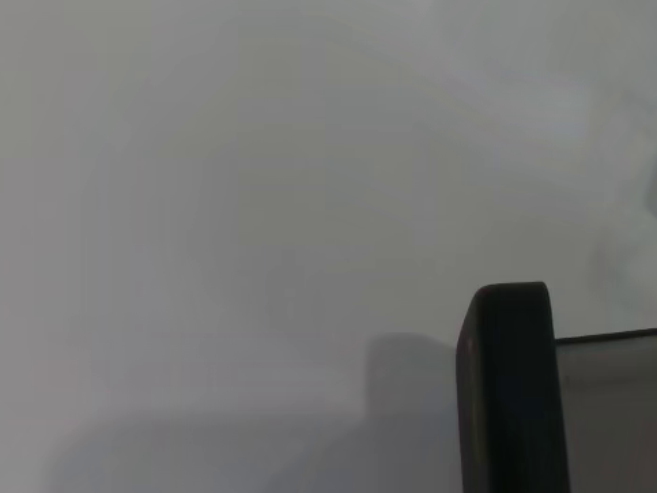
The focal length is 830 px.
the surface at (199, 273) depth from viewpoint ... 11.8 in
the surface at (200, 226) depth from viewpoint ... 12.0 in
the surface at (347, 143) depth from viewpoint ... 12.0 in
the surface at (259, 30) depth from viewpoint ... 12.8 in
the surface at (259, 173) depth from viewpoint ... 12.1 in
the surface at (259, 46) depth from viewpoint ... 12.7 in
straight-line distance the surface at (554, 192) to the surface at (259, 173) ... 4.2 in
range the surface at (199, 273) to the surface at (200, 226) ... 0.7 in
